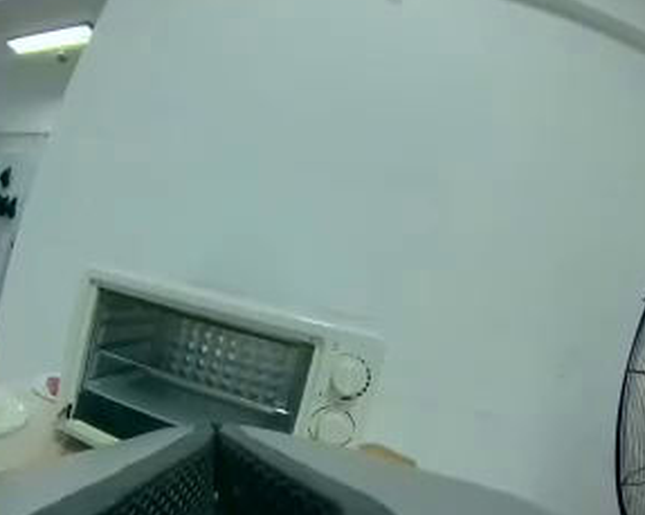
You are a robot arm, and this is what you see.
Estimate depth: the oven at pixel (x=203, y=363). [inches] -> 23.3
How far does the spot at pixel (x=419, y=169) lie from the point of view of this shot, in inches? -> 31.2
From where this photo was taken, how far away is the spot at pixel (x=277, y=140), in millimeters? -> 796
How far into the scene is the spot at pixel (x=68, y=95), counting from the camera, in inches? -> 32.4
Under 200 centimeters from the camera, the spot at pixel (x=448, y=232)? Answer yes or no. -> Yes.
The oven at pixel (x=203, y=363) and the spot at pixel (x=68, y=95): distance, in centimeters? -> 95.3
